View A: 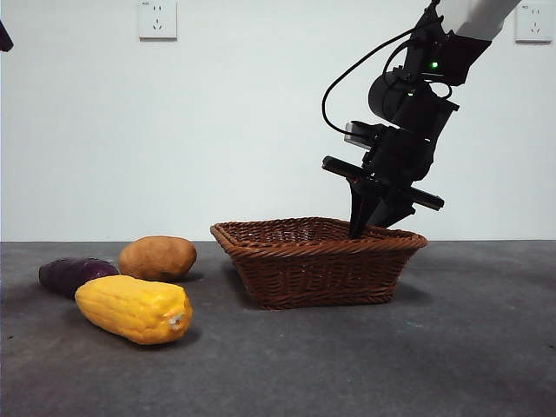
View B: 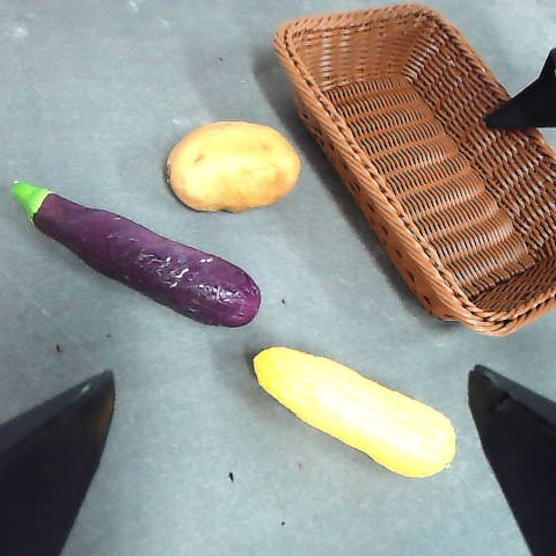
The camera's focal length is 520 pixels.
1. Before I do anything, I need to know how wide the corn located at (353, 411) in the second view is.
about 4.0 centimetres
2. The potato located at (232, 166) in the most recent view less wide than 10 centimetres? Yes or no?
yes
